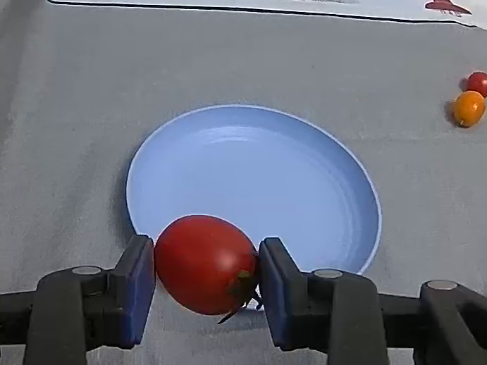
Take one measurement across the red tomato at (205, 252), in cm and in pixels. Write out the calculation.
Physical size ≈ 2.7 cm
Edges: (202, 313), (208, 216)
Size in pixels = √((208 - 202)² + (313 - 216)²) = 97 px
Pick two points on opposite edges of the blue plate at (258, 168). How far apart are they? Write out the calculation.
Physical size ≈ 19.7 cm
Edges: (134, 157), (381, 209)
Size in pixels = √((381 - 134)² + (209 - 157)²) = 252 px
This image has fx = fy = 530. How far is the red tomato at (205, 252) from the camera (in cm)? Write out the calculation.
Depth = focal length × physical size / size in pixels = 530 × 2.7 / 97 = 14.8 cm
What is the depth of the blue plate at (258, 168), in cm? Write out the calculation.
Depth = focal length × physical size / size in pixels = 530 × 19.7 / 252 = 41.4 cm
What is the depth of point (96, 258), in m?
0.354
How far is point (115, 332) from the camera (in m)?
0.097
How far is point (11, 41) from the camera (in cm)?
44.3
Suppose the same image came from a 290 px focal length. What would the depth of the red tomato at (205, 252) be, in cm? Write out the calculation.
Depth = focal length × physical size / size in pixels = 290 × 2.7 / 97 = 8.1 cm
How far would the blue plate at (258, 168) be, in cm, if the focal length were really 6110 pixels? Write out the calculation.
Depth = focal length × physical size / size in pixels = 6110 × 19.7 / 252 = 477.6 cm
